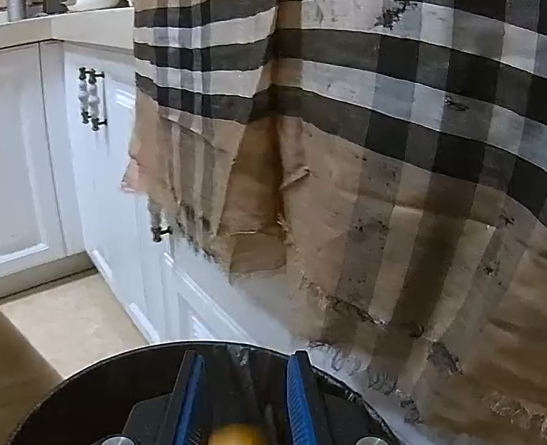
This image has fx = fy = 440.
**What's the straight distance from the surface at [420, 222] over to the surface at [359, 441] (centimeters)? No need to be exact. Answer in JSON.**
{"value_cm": 16}

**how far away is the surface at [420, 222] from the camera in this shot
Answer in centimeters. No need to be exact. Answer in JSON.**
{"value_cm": 22}

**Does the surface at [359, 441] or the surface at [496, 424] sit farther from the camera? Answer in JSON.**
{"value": "surface at [496, 424]"}

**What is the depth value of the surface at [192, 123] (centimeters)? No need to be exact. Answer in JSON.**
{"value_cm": 39}

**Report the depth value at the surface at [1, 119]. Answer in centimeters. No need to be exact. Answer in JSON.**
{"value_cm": 92}

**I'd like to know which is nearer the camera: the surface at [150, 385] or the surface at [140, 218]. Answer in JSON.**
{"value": "surface at [150, 385]"}

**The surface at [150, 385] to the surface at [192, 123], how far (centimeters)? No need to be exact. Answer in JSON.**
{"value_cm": 23}

